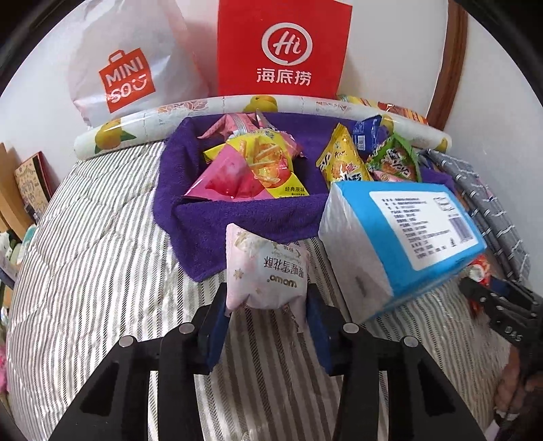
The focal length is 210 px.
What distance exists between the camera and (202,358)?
67 millimetres

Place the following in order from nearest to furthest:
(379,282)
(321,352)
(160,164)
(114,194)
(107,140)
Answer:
(321,352), (379,282), (160,164), (114,194), (107,140)

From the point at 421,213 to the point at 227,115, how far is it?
0.685 ft

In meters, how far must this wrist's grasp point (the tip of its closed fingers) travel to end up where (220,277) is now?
0.039

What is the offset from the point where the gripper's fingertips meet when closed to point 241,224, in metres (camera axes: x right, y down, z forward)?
(-0.018, -0.042, 0.015)

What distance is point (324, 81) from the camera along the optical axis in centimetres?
29.4

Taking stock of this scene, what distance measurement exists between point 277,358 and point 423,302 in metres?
0.137

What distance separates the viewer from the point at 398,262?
9.8 centimetres

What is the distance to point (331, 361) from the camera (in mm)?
65

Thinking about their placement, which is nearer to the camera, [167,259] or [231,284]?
[231,284]

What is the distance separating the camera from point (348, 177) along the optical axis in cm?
18.5

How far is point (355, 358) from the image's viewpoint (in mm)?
60

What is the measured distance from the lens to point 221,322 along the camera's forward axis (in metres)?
0.090

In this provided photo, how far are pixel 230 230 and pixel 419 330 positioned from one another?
165 mm

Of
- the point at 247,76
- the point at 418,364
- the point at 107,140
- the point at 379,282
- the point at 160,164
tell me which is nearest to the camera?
the point at 418,364

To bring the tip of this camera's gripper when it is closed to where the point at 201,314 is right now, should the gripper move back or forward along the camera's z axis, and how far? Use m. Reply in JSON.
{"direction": "back", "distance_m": 0.041}

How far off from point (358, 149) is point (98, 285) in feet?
1.149

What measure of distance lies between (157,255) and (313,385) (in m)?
0.151

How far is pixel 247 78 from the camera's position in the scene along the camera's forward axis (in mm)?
278

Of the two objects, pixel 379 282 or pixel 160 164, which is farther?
pixel 160 164

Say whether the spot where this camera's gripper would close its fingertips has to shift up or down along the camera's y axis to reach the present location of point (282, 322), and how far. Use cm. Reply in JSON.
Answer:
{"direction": "down", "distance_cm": 2.3}

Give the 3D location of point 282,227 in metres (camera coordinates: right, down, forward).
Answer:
(0.011, -0.006, 0.159)

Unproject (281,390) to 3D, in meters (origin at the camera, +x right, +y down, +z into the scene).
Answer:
(0.008, 0.093, 0.100)

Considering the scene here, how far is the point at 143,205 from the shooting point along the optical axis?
0.191 metres

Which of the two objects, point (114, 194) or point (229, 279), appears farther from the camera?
point (114, 194)

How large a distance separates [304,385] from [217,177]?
158 mm

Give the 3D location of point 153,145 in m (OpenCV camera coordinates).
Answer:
(-0.184, -0.146, 0.275)
